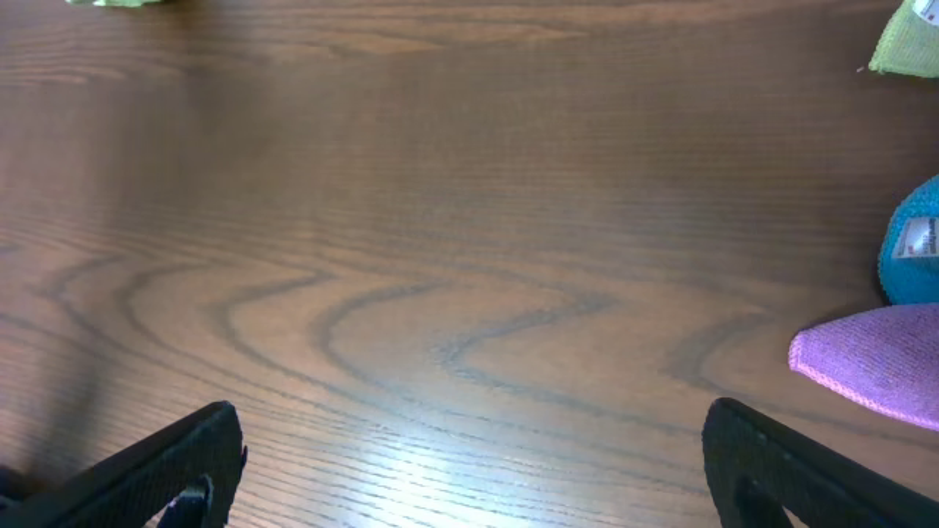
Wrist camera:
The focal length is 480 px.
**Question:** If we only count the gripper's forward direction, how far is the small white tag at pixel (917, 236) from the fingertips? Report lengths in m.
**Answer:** 0.142

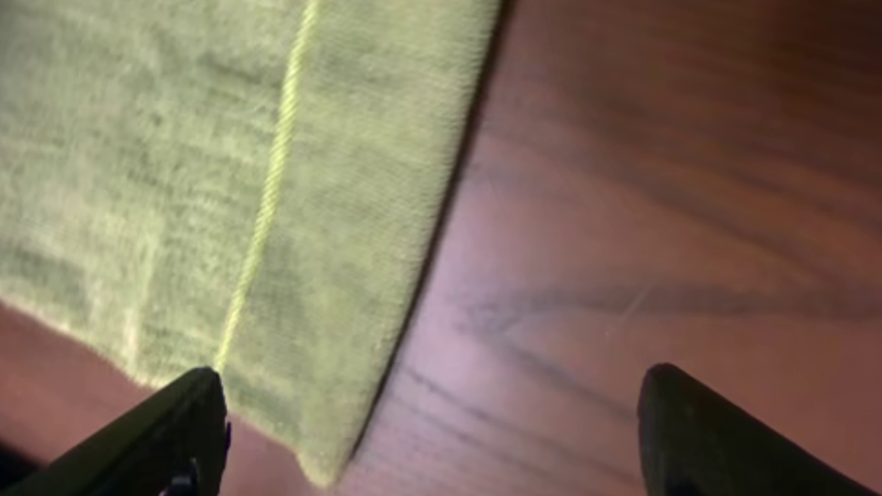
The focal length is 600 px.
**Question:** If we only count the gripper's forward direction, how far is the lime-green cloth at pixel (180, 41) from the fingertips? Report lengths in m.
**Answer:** 0.125

